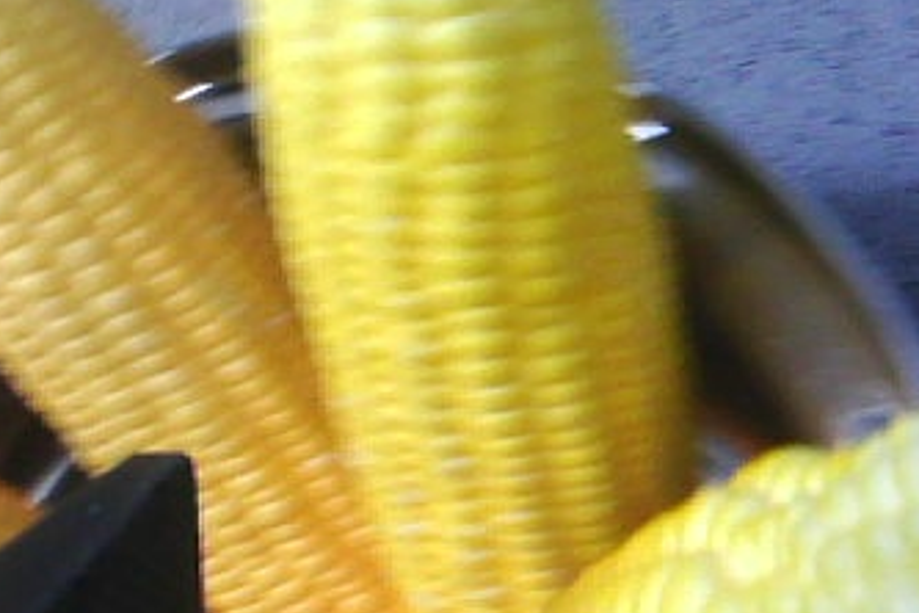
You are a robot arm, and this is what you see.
### Exercise: find the lateral displacement from the fingertips to the corn cob at (x=473, y=247).
Seen from the wrist camera, the corn cob at (x=473, y=247) is offset from the fingertips by 1.5 centimetres left.

